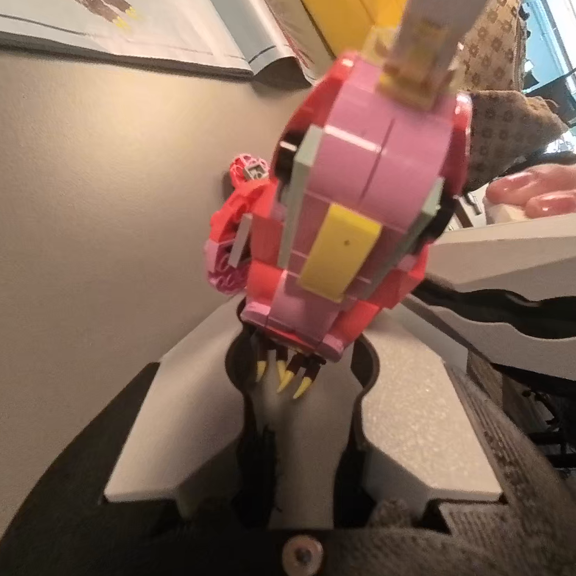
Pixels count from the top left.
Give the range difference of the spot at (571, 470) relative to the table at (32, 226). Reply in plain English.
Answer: 209.0 cm.
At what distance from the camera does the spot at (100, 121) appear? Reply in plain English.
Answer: It's 15.4 cm away.
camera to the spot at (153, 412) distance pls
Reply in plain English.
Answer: It's 7.7 cm away.
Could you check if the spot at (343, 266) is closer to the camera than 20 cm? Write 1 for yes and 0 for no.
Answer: 1
